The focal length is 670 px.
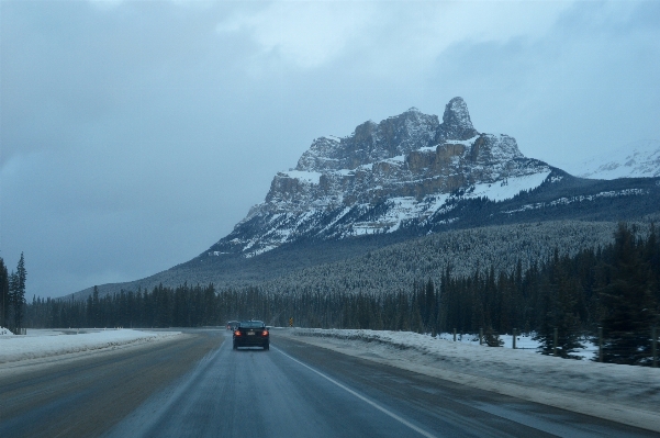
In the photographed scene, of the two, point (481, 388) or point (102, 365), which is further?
point (102, 365)

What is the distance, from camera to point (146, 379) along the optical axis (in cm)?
1855

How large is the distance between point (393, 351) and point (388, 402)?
20.2m

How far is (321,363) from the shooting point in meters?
25.8

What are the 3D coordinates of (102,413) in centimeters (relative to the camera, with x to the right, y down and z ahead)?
(-403, 345, 1180)

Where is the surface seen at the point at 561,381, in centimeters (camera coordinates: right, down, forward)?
(561, 394, 1611)

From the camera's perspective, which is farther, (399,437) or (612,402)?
(612,402)

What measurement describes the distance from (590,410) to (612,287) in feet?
70.6

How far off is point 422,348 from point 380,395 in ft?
49.8

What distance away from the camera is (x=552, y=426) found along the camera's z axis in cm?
1089

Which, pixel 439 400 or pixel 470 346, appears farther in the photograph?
pixel 470 346

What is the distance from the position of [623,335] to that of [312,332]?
44017 mm

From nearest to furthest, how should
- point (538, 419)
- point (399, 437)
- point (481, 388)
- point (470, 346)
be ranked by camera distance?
point (399, 437) < point (538, 419) < point (481, 388) < point (470, 346)

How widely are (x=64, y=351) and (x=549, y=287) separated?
4376cm

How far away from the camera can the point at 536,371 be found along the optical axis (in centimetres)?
1770

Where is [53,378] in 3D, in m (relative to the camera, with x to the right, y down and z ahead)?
(-7.93, 4.56, 19.05)

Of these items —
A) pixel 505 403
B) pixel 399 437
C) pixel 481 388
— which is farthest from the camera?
pixel 481 388

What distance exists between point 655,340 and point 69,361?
21567mm

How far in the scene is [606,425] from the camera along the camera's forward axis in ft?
36.3

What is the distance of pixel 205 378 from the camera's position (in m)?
19.0

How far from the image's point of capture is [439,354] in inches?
1032

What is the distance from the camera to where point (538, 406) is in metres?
13.4

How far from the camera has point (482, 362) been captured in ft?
70.2
